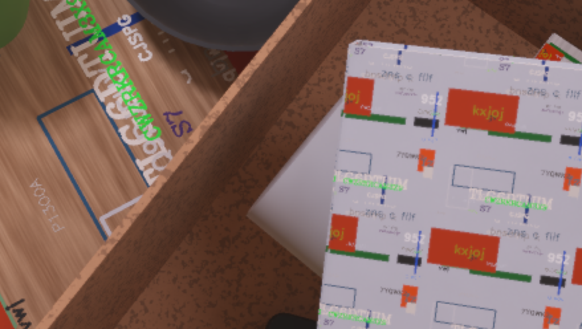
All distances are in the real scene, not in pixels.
The spot at pixel (x=492, y=178) and the spot at pixel (x=243, y=147) sit about eight inches from each other.
Given the spot at pixel (x=243, y=147) and the spot at pixel (x=509, y=90), the farther one from the lens is the spot at pixel (x=243, y=147).
The distance from the camera to the spot at pixel (x=233, y=175) comes out to twenty-seven inches.
The distance from the camera to the spot at pixel (x=332, y=77) exceeds that to the spot at pixel (x=492, y=178) by ten inches.
